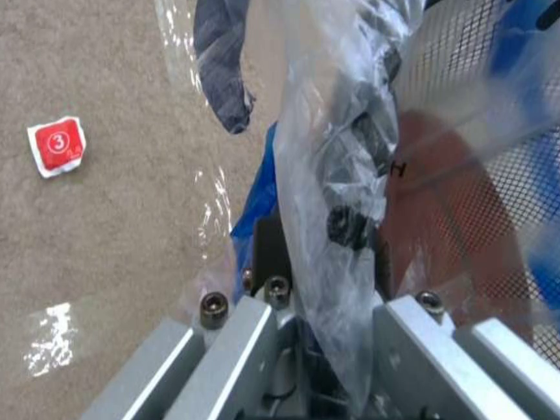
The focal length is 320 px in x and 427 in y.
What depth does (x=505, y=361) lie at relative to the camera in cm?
7.0

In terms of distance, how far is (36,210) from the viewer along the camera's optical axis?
29.3 centimetres

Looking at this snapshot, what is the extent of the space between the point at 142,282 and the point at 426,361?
0.977 feet

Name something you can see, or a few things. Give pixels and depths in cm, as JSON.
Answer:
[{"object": "small red packet", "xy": [57, 145], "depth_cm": 30.7}]

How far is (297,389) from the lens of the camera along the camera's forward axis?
9.5 cm

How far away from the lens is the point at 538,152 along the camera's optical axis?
17.7 cm

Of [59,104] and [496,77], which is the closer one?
[496,77]

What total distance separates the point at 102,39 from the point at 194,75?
0.353ft

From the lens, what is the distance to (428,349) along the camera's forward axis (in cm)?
7.1

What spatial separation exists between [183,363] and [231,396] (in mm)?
18

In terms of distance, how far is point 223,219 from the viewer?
14.16 inches

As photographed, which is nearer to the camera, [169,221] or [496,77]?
[496,77]

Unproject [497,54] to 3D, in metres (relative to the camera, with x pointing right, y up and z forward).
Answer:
(0.110, 0.059, 0.163)

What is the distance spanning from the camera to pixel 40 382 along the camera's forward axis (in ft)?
0.87

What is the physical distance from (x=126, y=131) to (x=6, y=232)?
13.1 cm

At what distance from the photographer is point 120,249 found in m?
0.31

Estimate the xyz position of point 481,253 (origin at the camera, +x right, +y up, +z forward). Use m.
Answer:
(0.129, -0.021, 0.205)

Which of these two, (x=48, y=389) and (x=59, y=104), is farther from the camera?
(x=59, y=104)
